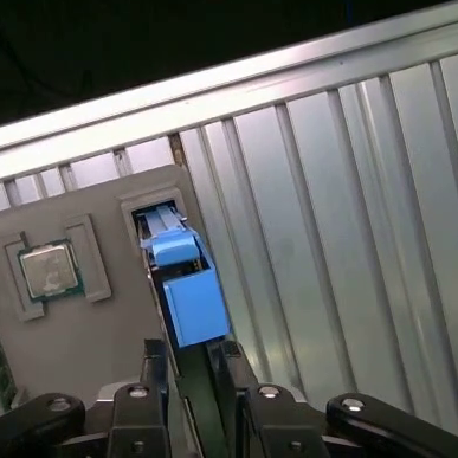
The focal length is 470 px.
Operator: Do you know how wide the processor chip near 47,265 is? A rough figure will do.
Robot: approximately 4 cm
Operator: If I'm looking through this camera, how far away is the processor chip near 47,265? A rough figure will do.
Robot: approximately 31 cm
